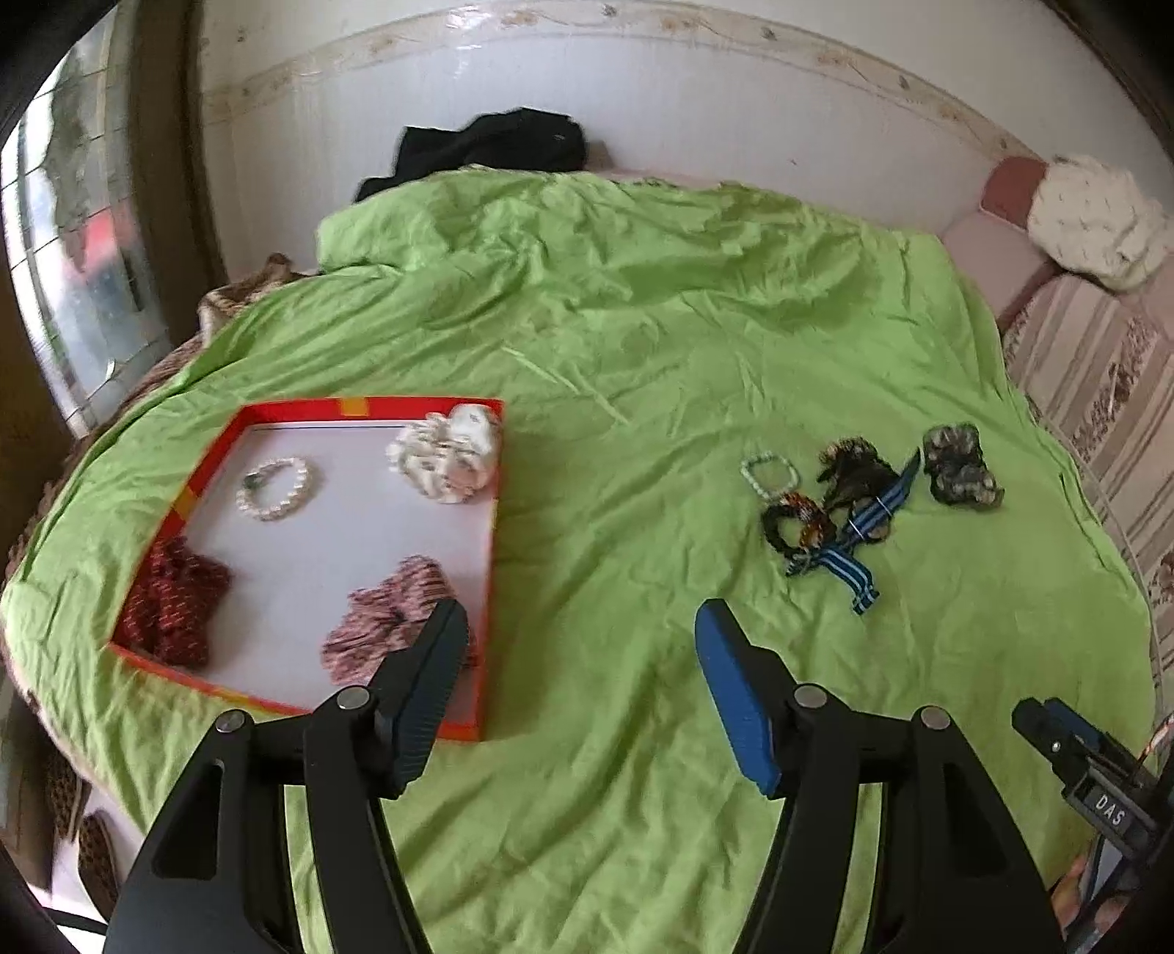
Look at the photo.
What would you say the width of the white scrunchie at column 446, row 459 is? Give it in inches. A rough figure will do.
3 in
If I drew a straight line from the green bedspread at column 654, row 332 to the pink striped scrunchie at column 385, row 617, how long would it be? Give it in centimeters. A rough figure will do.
43 cm
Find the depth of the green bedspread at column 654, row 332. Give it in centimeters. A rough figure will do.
51 cm
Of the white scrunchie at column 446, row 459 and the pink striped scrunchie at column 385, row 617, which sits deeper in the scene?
the white scrunchie
